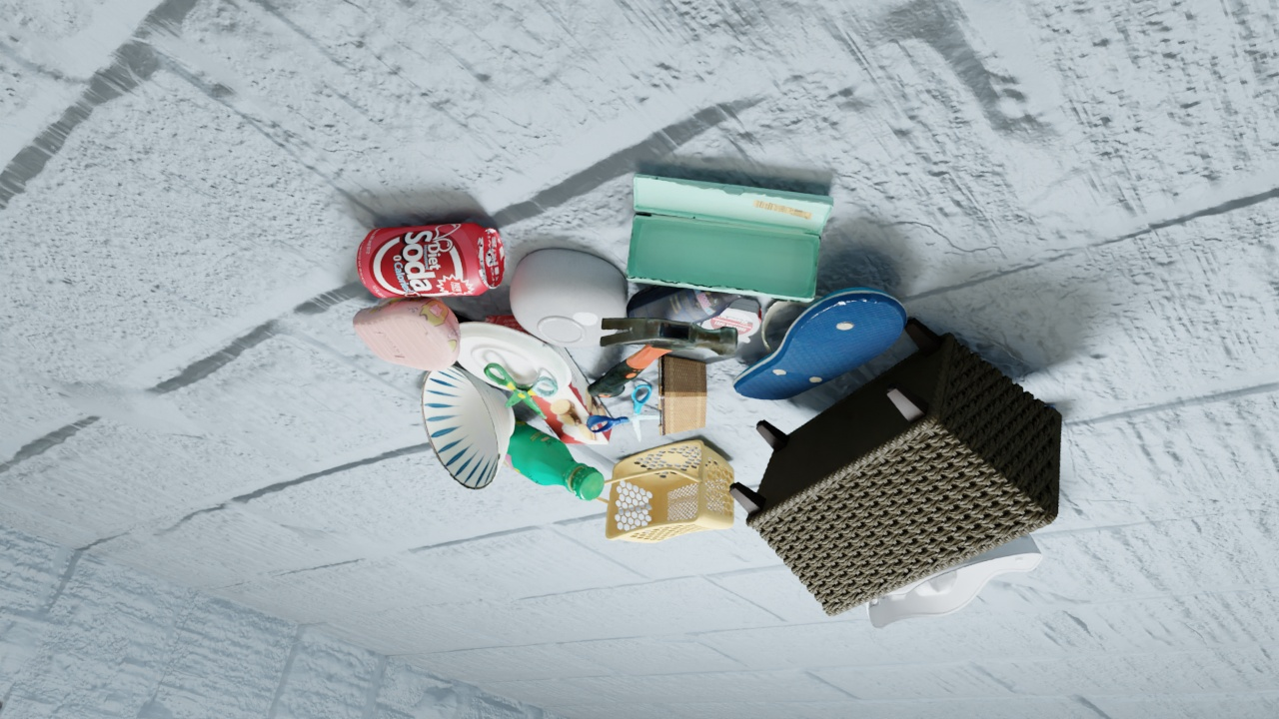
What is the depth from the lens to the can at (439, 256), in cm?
96.4
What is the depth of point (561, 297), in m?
0.982
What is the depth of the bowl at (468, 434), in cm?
124.8
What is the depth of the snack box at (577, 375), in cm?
119.3
